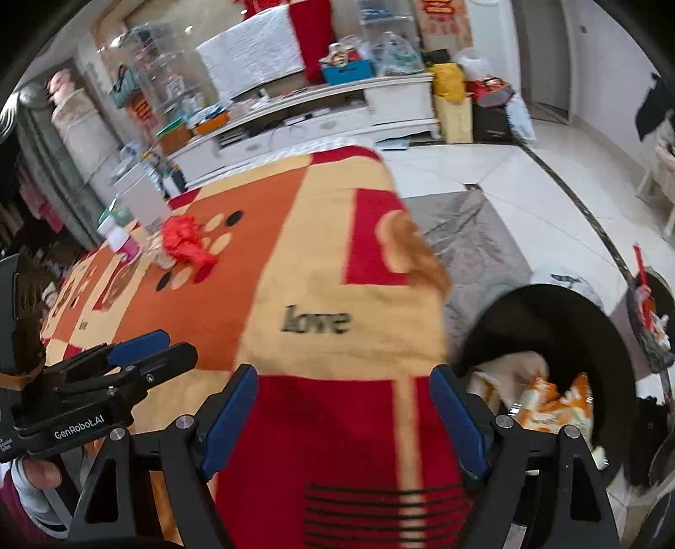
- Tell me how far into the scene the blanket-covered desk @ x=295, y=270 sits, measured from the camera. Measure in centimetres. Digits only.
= 24.3
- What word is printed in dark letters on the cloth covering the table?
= The word is "love".
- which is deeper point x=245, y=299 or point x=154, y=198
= point x=154, y=198
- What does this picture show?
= A gripper's dark jaws with blue pads reach over a surface covered by a colorful patchwork cloth, with an open black bin of wrappers beside it in a cluttered, white-tiled room.
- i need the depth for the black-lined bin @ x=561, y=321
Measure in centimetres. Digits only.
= 18.8
